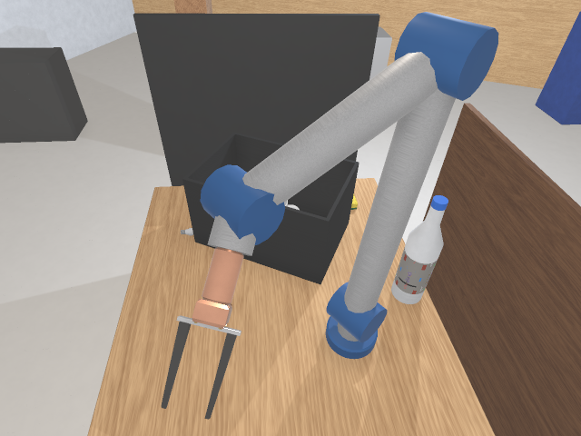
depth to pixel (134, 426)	27.8 inches
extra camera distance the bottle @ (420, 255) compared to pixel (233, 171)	10.6 inches
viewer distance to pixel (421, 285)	34.8 inches
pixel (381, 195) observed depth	23.7 inches
